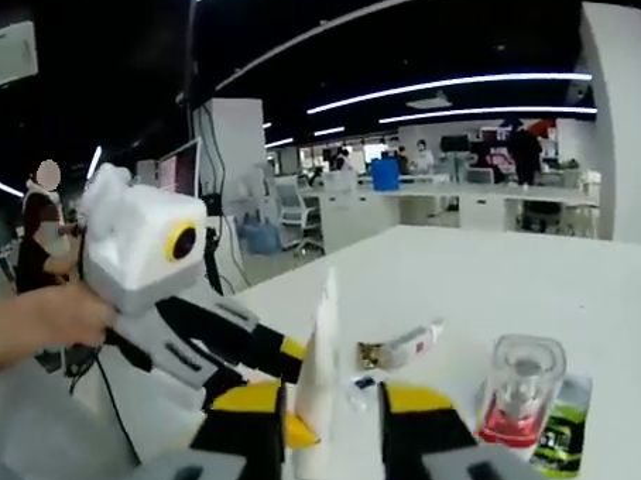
Comparing how far pixel <345, 195> and pixel <393, 370> are from the camera, the farther is pixel <345, 195>.
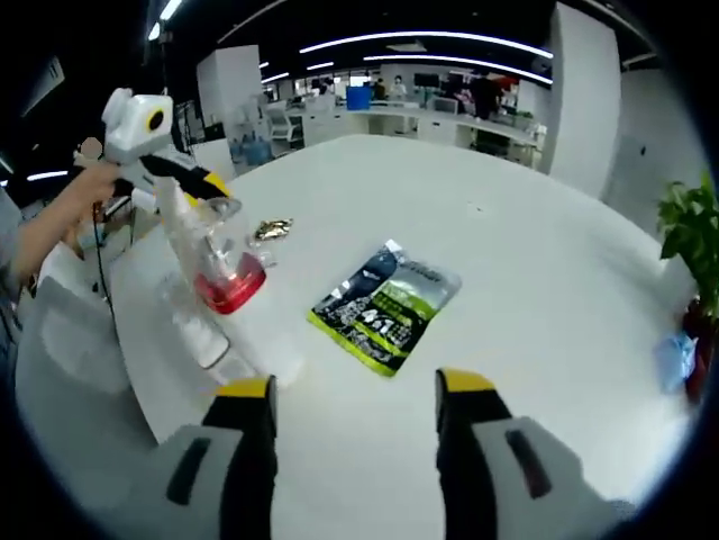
Comparing how far pixel <491, 287> and pixel <219, 276> are from the camera, the farther is pixel <491, 287>.
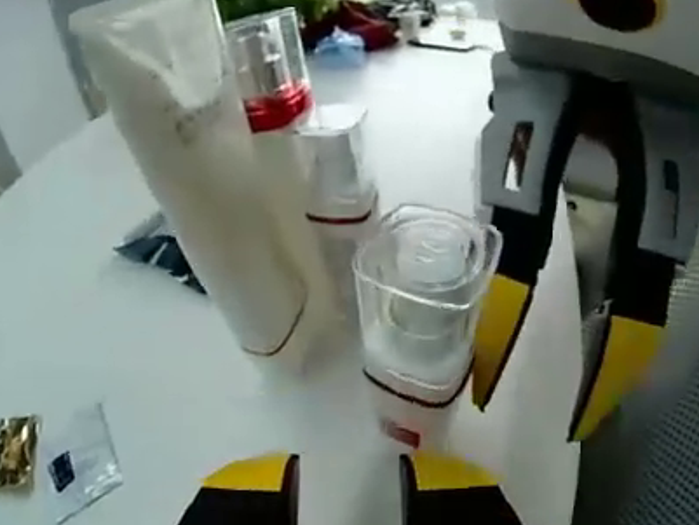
Comparing how far pixel <504, 473> and pixel <466, 13> are from the camera, the farther is pixel <466, 13>.
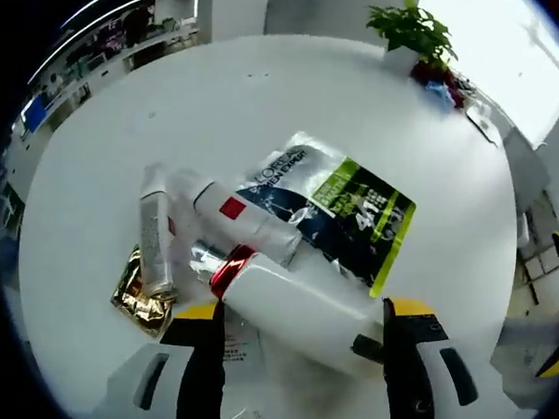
Comparing how far pixel <418, 232> and pixel <409, 315> are from the camera, the farther is pixel <418, 232>.
